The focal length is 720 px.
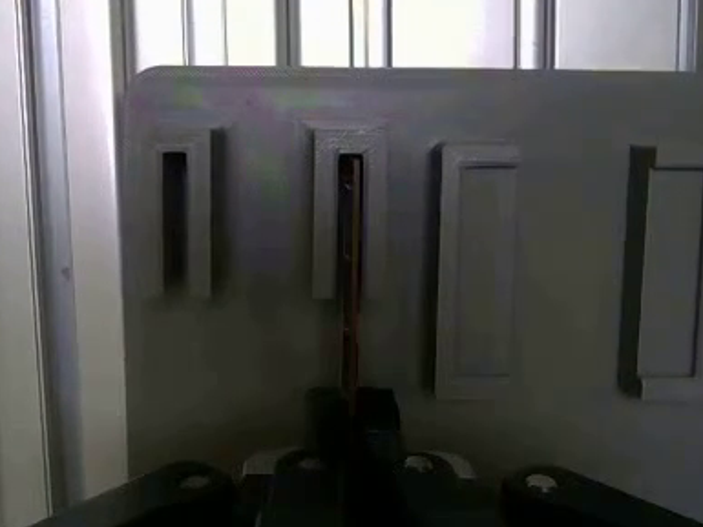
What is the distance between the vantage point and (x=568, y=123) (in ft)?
0.551

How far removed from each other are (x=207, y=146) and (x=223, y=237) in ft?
0.094

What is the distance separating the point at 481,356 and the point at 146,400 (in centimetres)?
8.0

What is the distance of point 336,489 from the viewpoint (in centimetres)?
11.2

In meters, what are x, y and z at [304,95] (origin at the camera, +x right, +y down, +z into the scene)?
(-0.011, -0.038, 0.162)

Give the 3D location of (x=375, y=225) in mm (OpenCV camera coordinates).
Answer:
(5, -8, 151)

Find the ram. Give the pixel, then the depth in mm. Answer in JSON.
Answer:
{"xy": [349, 303], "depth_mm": 164}

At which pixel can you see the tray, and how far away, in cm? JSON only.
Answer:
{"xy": [256, 323], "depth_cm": 17.0}

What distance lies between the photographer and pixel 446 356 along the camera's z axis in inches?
6.62

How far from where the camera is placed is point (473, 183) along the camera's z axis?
0.163 m

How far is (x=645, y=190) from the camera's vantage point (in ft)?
0.551

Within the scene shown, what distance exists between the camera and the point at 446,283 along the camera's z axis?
16.6 centimetres

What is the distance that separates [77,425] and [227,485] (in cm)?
8.7

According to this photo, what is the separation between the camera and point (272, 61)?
0.168m

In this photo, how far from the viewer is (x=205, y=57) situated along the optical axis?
0.168 m

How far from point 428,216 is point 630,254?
0.159 ft
